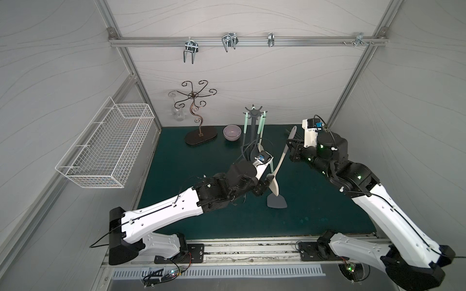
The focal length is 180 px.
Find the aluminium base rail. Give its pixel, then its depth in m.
(231, 251), 0.761 m
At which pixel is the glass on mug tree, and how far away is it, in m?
(177, 112), 1.014 m
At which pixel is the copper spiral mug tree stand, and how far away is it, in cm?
(199, 137), 114.8 cm
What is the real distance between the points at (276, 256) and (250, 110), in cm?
62.0
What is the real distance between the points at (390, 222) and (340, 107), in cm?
87.7
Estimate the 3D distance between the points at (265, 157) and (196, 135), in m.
0.71
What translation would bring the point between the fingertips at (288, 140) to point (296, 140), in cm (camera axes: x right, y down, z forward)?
0.7, 0.0, -7.0
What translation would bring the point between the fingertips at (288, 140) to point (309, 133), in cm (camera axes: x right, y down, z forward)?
3.7, -2.2, -10.2
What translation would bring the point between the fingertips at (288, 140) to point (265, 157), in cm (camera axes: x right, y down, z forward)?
-10.4, 5.2, -12.7
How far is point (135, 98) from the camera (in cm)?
99.4
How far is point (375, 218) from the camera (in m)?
0.43
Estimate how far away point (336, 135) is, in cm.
46.4
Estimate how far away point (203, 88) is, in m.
0.96
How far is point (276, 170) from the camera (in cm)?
72.0
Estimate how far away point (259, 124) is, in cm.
74.3
